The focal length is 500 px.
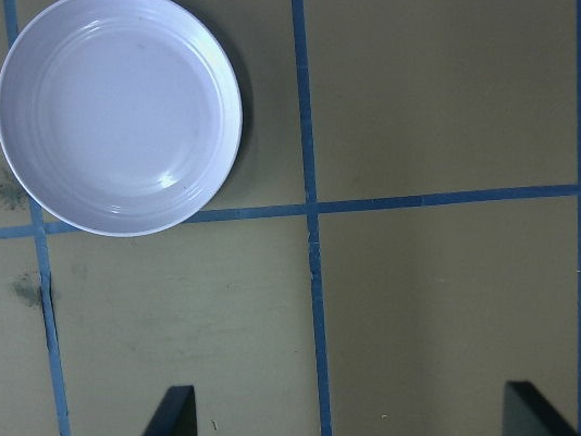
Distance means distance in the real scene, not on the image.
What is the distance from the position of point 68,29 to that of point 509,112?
375mm

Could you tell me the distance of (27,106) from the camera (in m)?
0.422

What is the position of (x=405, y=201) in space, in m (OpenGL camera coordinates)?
(0.101, 0.014, -0.437)

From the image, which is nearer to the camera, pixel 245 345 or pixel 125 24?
pixel 125 24

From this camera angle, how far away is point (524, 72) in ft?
1.378

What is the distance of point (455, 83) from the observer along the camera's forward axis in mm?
423

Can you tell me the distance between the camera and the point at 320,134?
0.431 metres

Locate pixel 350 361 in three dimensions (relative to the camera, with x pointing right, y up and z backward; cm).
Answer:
(5.5, -13.0, -45.7)

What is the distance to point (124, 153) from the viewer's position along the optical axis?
43.5cm

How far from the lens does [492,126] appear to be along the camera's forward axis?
427mm

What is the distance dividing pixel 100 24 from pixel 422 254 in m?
0.335

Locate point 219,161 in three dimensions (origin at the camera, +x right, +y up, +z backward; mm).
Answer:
(-59, 47, -423)

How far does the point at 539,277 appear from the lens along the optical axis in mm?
443

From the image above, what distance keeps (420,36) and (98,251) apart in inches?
13.16

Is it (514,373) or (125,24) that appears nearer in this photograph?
(125,24)

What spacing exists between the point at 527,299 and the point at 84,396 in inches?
16.17

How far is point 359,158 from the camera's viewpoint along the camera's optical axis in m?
0.433

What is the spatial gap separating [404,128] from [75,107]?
0.279 m

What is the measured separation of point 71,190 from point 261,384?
239 mm

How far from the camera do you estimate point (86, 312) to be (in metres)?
0.456
